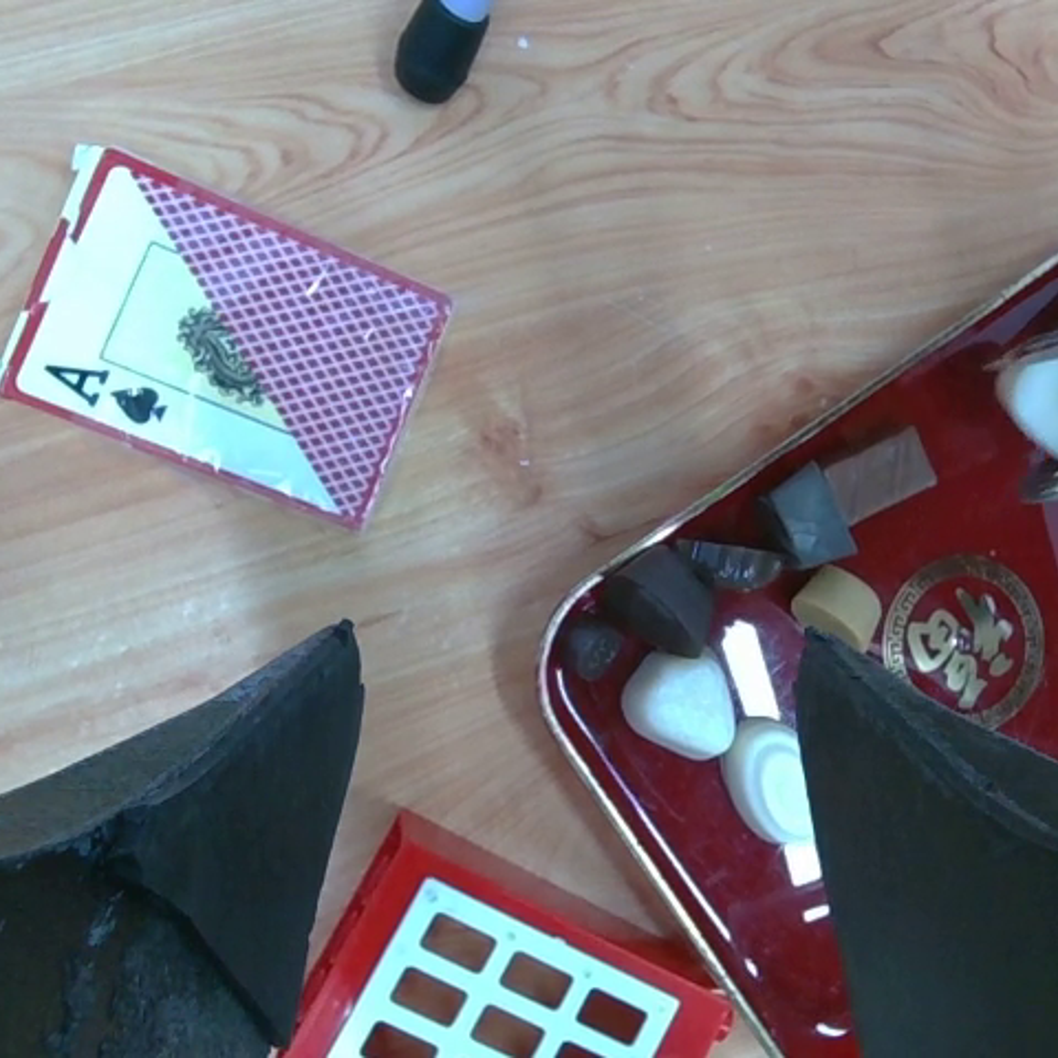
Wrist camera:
Measured across, the playing card at x=214, y=340 comes to 6 cm.
The distance separating the white grid at x=512, y=935 and the playing card at x=214, y=340 is roughly 16 cm.
Seen from the camera, the white grid at x=512, y=935 lies at a depth of 23 cm.
From the lens, the playing card at x=214, y=340 is about 23 cm away.
The overall length of the playing card at x=214, y=340 works out to 9 cm.
